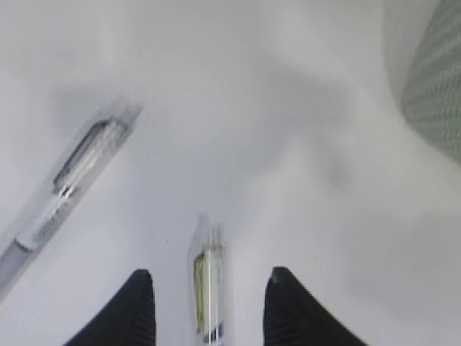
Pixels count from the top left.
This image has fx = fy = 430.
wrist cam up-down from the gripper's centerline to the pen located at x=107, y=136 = Up: 0.5 cm
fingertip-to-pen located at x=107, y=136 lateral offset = Left: 5.0 cm
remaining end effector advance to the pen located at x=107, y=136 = 12.0 cm
